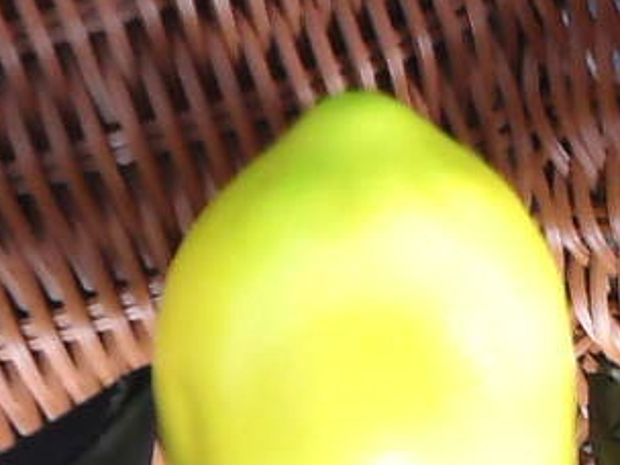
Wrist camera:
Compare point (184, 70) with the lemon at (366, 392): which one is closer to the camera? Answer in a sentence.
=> In this photo, of point (184, 70) and the lemon at (366, 392), the one closer to the camera is the lemon at (366, 392).
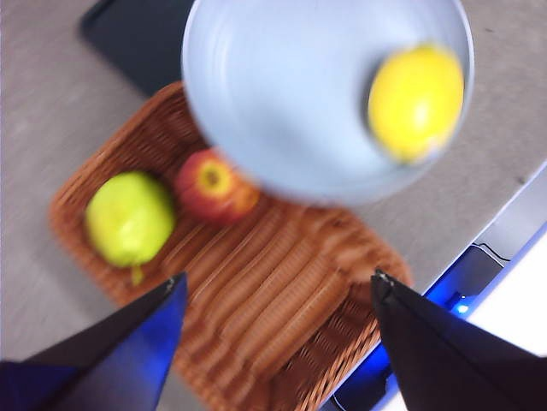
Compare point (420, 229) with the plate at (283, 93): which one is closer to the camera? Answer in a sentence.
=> In this photo, of point (420, 229) and the plate at (283, 93), the one closer to the camera is the plate at (283, 93).
